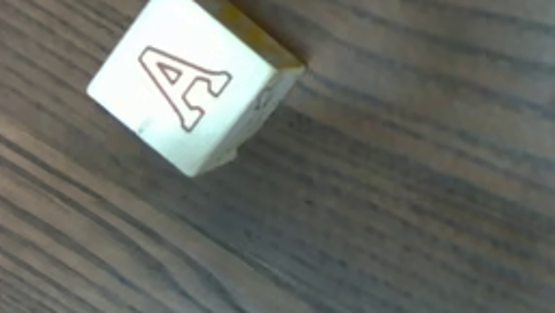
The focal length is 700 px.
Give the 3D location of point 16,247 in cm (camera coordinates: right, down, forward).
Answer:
(-6.8, 2.4, 20.3)

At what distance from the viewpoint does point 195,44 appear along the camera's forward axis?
151 mm

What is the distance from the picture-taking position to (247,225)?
0.606ft

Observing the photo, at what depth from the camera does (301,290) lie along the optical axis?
0.183 metres

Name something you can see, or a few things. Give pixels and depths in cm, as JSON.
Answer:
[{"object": "cube", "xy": [191, 78], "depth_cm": 15.2}]

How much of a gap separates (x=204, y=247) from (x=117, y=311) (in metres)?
0.031

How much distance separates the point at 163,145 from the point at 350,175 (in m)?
0.047

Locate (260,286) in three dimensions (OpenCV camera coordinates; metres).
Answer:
(-0.004, 0.034, 0.186)

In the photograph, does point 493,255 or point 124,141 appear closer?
point 493,255

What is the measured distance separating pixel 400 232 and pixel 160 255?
0.208 feet

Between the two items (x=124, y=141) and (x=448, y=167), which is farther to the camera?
(x=124, y=141)

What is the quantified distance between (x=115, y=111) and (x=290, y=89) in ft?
0.139

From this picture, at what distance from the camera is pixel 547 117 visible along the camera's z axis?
0.527 ft

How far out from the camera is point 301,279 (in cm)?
18.3

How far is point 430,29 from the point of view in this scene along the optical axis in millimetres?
166

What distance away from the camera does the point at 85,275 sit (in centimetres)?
19.9

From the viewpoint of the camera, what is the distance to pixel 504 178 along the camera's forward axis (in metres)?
0.165
